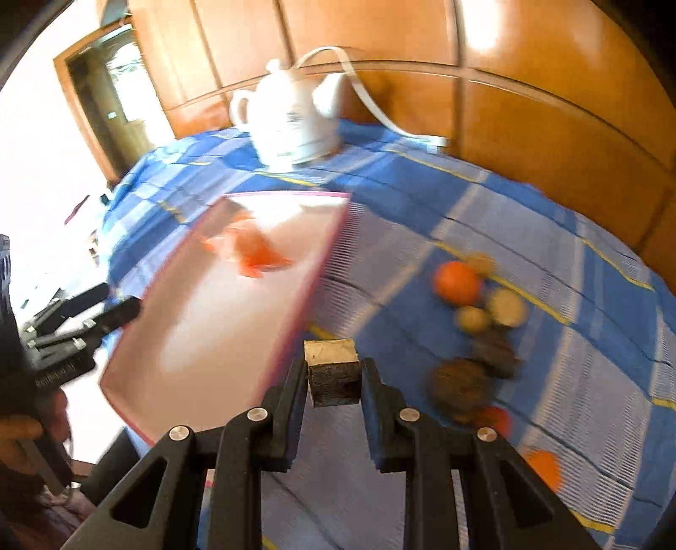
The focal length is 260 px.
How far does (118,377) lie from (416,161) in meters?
0.493

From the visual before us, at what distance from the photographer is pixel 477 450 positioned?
0.060 meters

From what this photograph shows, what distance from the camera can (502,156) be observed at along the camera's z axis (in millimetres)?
311

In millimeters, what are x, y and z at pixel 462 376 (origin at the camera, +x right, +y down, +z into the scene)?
(87, 54, 153)

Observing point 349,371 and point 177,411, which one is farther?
point 177,411

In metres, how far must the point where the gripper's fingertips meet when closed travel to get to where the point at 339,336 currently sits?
0.066

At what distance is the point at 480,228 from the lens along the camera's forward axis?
10.03 inches

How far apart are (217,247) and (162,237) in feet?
0.702

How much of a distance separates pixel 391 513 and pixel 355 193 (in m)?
0.330

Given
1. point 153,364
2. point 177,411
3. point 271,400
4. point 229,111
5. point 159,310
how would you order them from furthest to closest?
point 229,111 → point 159,310 → point 153,364 → point 177,411 → point 271,400

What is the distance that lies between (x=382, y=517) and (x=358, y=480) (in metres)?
0.033

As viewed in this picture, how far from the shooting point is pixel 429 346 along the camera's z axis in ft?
0.631

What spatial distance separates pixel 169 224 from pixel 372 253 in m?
0.347

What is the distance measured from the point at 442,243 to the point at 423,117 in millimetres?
285

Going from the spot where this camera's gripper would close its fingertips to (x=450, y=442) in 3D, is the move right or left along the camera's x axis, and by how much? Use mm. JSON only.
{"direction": "right", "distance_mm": 37}

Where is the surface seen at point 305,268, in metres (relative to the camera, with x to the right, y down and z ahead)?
(-0.026, -0.027, 0.248)

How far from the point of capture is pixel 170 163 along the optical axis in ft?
2.102

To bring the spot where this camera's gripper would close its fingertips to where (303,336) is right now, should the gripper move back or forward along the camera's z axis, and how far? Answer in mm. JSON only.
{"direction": "forward", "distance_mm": 80}

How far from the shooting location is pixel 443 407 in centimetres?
15.0

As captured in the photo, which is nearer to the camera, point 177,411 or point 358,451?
point 358,451

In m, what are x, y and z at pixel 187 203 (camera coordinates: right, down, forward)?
(-0.261, -0.167, 0.393)

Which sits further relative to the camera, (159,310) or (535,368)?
(159,310)

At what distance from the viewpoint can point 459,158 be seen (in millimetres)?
374

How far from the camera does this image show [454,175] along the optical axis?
32.0 centimetres

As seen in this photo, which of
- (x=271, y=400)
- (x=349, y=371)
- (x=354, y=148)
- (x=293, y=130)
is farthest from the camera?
(x=354, y=148)

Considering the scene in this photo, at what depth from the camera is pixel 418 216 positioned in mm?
273

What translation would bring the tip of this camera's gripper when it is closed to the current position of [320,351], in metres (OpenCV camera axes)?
(-0.007, -0.011, -0.010)
